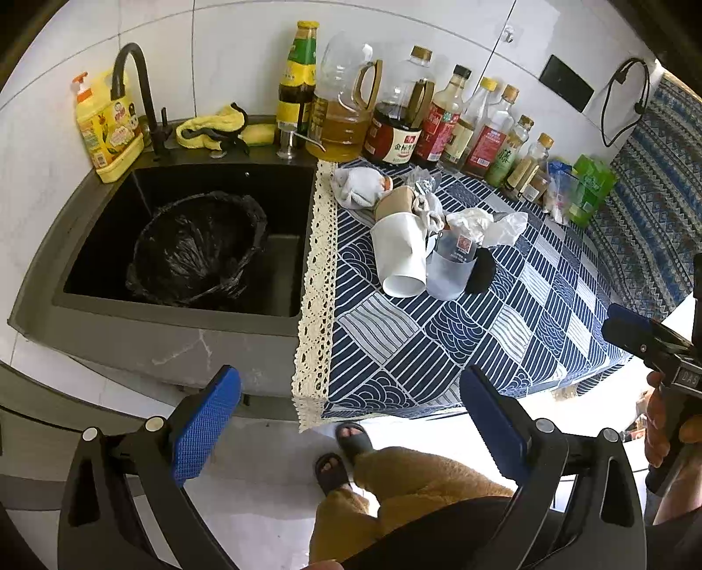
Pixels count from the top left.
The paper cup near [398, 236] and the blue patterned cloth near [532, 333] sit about 27.6 cm from each other.
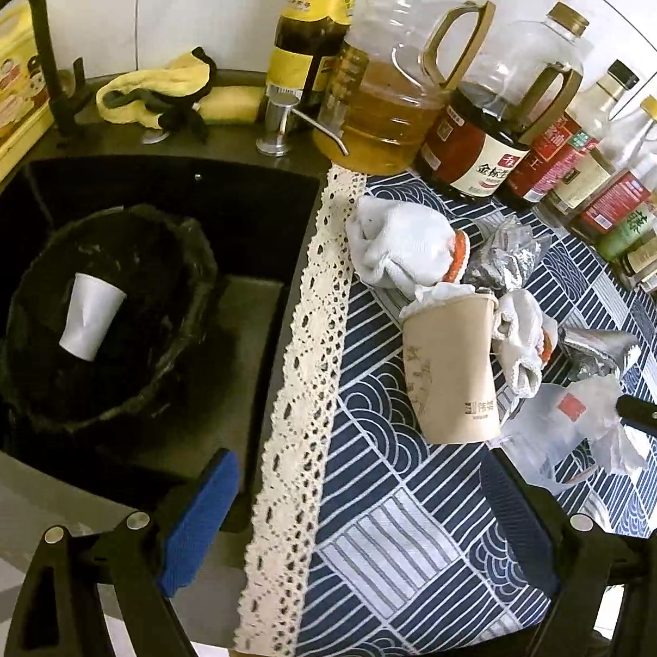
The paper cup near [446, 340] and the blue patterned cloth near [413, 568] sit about 15.4 cm from each other.
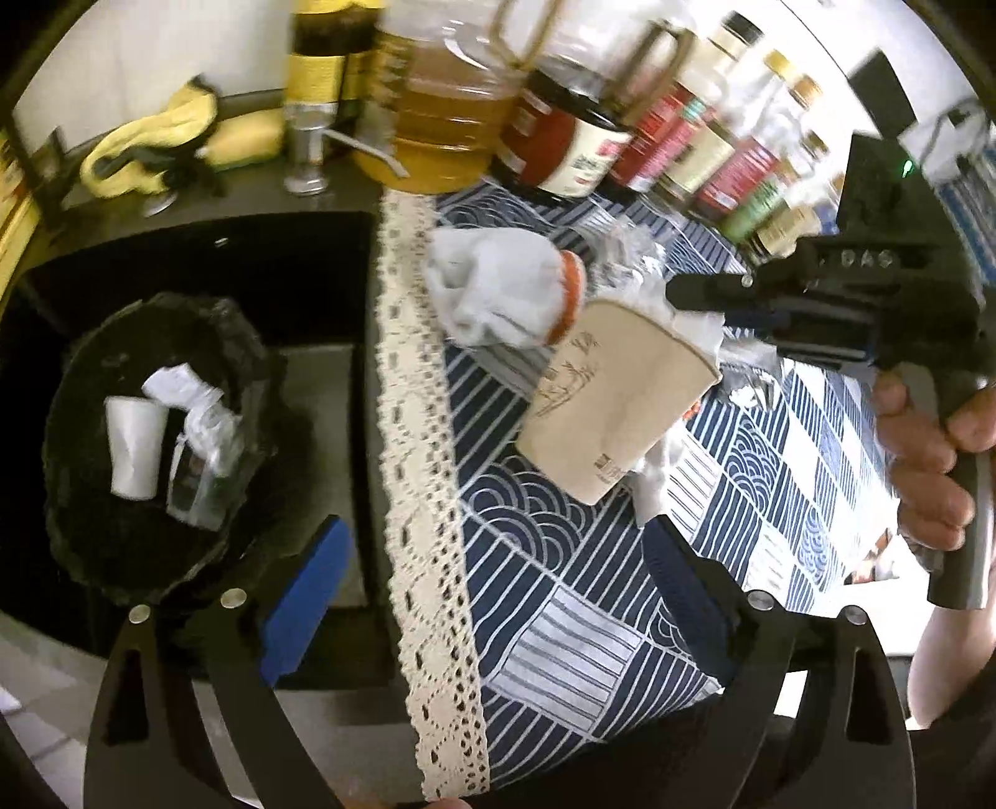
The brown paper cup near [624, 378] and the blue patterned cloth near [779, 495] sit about 26.1 cm from each other.
